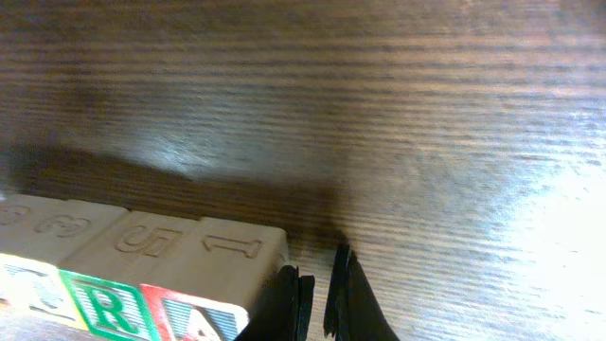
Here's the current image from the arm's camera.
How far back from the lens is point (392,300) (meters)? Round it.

0.10

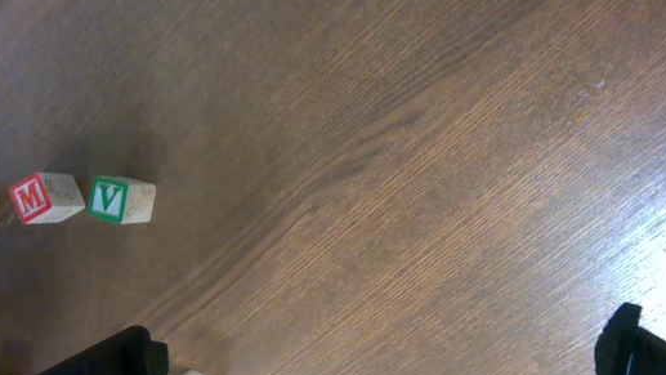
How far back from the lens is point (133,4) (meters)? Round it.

0.34

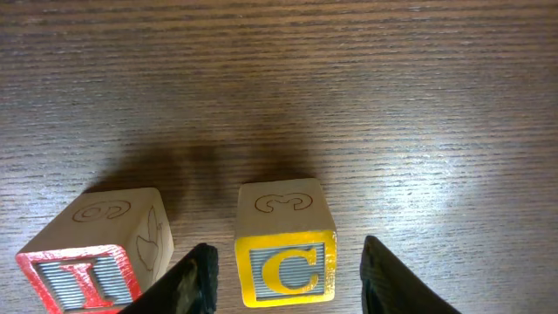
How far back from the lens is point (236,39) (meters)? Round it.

0.09

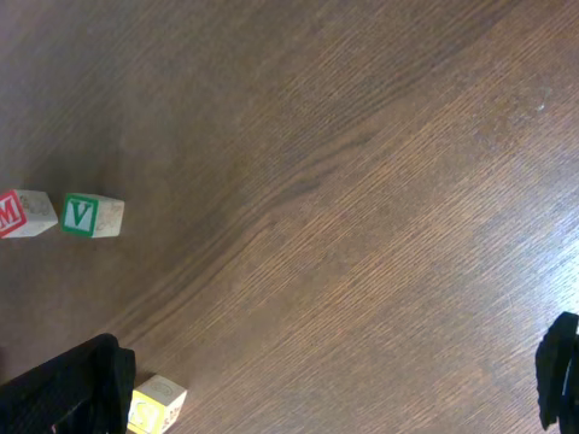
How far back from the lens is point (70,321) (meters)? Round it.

0.35

